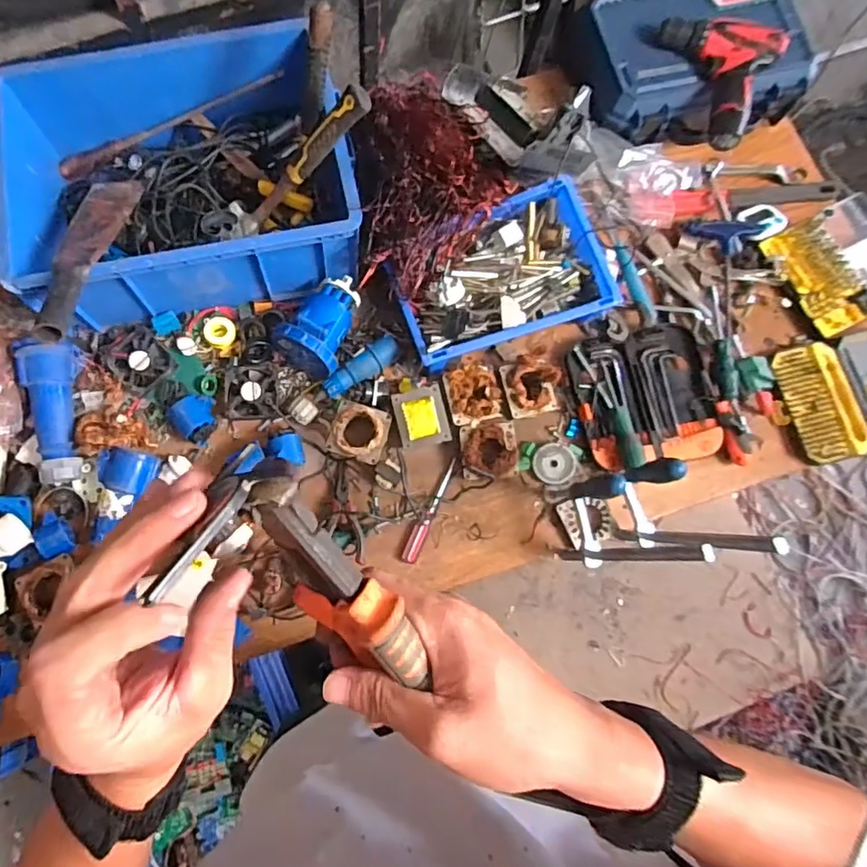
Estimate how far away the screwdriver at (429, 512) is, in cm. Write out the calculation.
Edge pixels: (451, 458), (406, 563)
Actual size across the view ≈ 17.2 cm
Apparent size = √((451 - 406)² + (563 - 458)²) = 114 px
Focal length ≈ 560 px
Depth = focal length · actual size / apparent size = 560 · 17.2 / 114 = 84.5 cm
